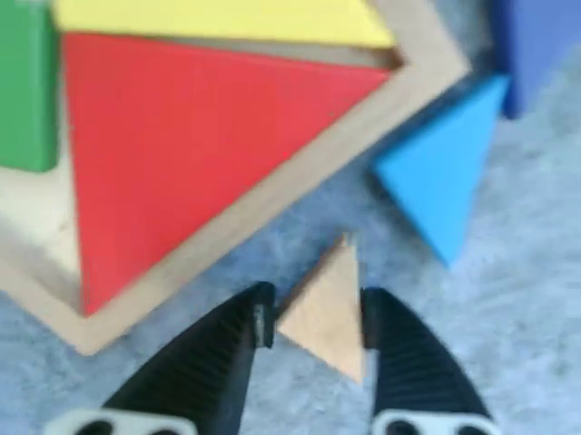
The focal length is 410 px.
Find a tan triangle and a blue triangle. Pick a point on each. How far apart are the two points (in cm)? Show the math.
Tan triangle: pixel (321, 321), depth: about 10.9 cm
Blue triangle: pixel (430, 172), depth: about 9.6 cm
Difference in the image plane: about 4.6 cm
Depth difference = 10.9 - 9.6 = 1.3 cm
Total distance = sqrt(difference in the image plane^2 + depth difference^2) = sqrt(4.6^2 + 1.3^2) = 4.8 cm
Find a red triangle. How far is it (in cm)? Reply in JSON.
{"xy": [180, 127], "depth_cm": 8.8}
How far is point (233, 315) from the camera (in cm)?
10.4
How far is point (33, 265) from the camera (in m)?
0.102
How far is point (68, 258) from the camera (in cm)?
10.4
